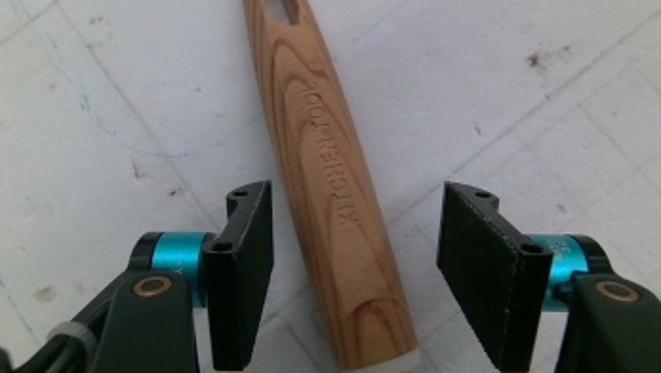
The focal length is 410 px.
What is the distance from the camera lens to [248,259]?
2.98 inches

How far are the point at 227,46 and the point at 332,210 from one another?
65 mm

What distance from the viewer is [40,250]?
0.396ft

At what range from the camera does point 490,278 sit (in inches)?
2.98

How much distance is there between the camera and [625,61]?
0.122 m

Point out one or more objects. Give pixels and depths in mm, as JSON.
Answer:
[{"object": "light-brown wooden handle", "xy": [328, 172], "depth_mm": 103}]

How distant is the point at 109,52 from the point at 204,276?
0.307ft

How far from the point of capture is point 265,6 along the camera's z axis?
12.1 cm

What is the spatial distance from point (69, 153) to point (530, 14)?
0.147 metres

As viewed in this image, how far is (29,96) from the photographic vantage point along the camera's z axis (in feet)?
0.425

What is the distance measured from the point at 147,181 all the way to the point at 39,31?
0.065 metres

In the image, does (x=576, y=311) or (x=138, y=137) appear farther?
(x=138, y=137)

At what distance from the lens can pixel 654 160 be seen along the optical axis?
11.7 cm

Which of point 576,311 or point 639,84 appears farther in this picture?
point 639,84

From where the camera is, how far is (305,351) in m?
0.113

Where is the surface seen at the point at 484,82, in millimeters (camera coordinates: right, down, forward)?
(45, -30, 123)

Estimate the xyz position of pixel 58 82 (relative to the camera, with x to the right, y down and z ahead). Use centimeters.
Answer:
(-8.7, -3.3, 13.0)

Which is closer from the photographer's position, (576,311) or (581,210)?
(576,311)
